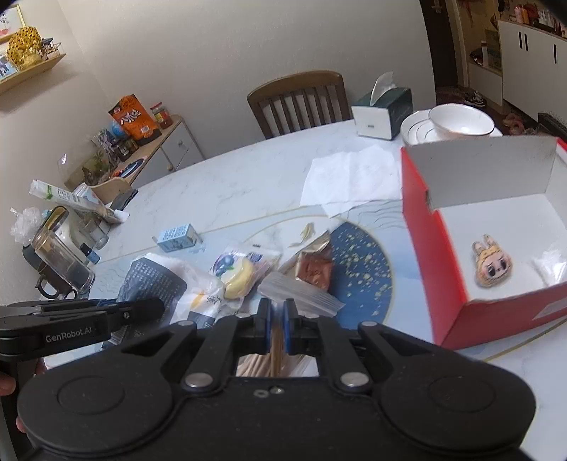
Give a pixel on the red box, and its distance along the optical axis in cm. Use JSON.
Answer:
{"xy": [436, 248], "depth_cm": 20.3}

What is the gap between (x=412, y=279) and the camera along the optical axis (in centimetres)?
27.7

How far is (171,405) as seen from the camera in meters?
0.04

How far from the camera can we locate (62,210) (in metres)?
0.56

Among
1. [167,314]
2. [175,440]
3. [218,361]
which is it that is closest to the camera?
[175,440]

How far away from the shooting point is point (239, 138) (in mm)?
1287

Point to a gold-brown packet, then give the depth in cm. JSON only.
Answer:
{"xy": [315, 266], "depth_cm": 28.0}

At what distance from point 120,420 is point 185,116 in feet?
4.60

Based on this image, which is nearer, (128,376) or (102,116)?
(128,376)

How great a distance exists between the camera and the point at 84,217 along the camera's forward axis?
578mm

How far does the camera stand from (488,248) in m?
0.23

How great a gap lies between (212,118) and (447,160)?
1.20 metres

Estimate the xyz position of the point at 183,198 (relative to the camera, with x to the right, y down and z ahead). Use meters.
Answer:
(-0.223, -0.105, 0.595)

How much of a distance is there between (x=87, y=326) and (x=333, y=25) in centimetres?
127.3

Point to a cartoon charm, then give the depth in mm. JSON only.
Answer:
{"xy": [493, 264], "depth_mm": 215}

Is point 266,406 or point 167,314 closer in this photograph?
point 266,406

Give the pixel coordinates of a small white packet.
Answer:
(553,266)

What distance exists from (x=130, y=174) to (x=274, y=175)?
617 millimetres

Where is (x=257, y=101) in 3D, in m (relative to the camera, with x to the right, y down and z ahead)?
(-0.096, -0.651, 1.096)

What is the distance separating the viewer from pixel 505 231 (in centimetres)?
25.8

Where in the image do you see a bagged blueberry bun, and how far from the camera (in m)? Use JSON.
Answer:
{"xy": [241, 271], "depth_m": 0.321}

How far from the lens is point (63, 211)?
1.807 feet

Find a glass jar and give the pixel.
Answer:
(60, 259)
